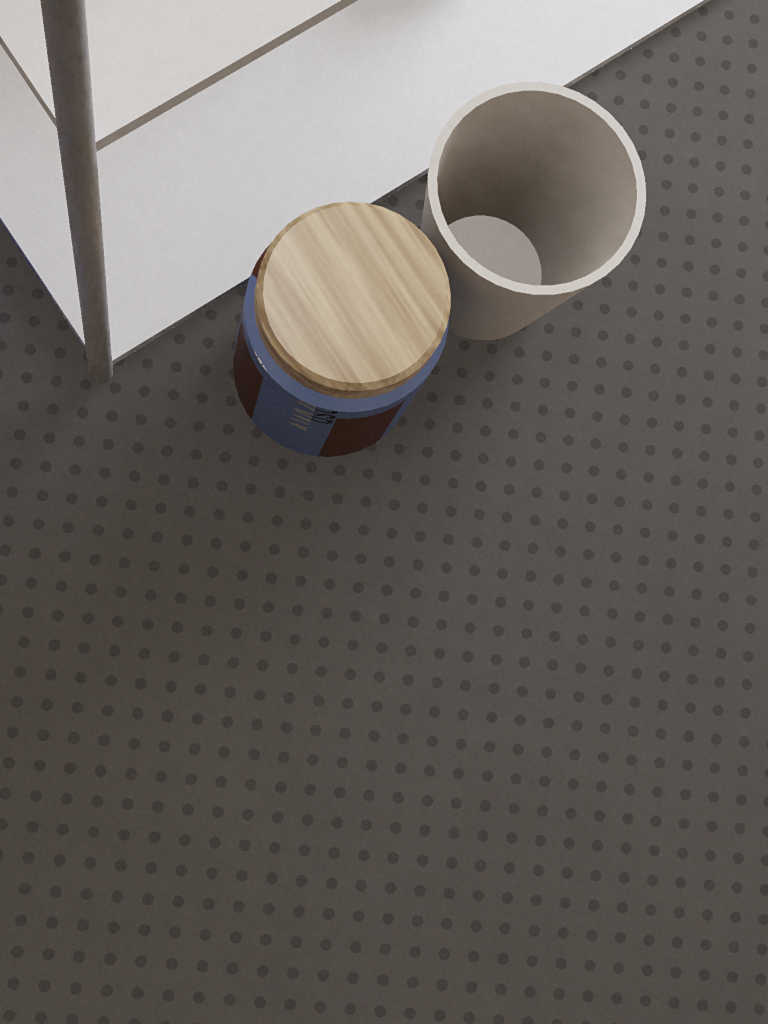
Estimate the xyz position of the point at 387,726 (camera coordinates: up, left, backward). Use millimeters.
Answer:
(-76, -1, -617)

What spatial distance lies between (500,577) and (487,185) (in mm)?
142

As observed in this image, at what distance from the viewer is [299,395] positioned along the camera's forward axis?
55.1 cm

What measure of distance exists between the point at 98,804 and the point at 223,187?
22.6 centimetres

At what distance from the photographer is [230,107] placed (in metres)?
0.641

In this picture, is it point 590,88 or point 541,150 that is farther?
point 590,88

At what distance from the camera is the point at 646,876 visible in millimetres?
621

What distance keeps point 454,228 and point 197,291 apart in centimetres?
9.9

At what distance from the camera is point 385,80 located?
2.134 ft

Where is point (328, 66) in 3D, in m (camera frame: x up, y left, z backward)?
(0.166, 0.021, -0.648)

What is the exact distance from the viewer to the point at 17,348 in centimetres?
62.2

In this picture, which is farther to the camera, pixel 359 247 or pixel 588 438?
pixel 588 438

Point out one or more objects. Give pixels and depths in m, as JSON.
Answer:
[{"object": "cup", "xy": [529, 203], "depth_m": 0.632}]

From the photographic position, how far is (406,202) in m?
0.651

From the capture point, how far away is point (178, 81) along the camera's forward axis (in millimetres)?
420

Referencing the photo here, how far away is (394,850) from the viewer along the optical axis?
610mm

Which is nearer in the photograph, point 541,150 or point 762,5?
point 541,150

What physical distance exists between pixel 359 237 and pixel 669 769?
0.747 feet
